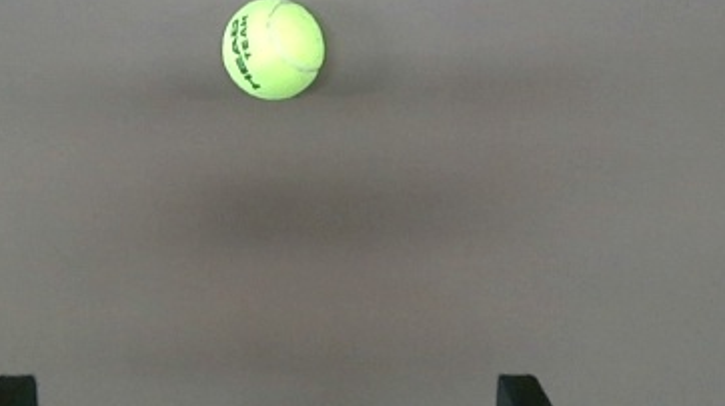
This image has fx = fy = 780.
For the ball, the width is 2.6 inches.
